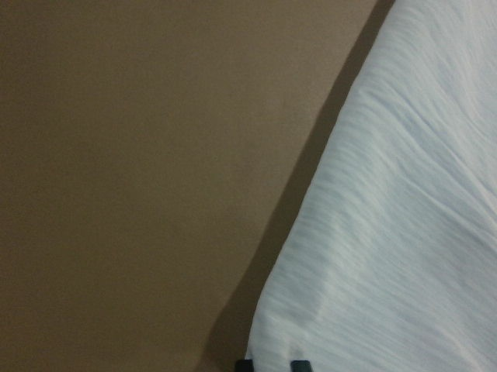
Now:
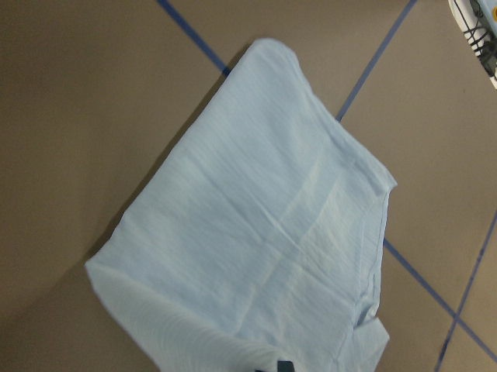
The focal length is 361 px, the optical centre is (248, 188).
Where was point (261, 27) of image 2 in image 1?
out of view
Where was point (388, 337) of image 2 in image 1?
out of view
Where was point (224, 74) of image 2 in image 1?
out of view
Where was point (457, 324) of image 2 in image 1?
out of view
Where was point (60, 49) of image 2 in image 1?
out of view
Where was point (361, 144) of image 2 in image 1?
out of view
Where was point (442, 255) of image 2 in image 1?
out of view
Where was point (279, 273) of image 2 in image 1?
out of view
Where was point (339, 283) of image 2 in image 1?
out of view
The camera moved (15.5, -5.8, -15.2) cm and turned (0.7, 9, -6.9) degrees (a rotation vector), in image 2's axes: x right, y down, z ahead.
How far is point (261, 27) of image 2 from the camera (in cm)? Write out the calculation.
Match in image 1: out of view, so can't triangulate
Depth by eye: about 42.8 cm
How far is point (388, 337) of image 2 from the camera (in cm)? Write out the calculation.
Match in image 1: out of view, so can't triangulate
Depth by eye: about 53.2 cm
